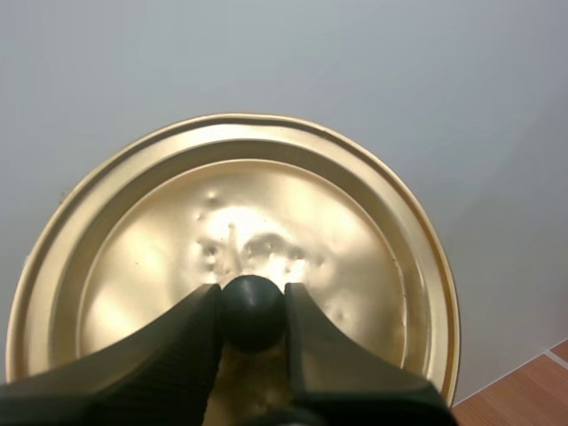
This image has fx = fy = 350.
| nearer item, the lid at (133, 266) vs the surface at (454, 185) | The lid at (133, 266) |
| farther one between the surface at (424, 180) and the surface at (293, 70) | The surface at (424, 180) |
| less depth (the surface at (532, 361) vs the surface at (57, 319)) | The surface at (57, 319) |
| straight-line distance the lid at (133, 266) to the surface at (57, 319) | 0.031 m |
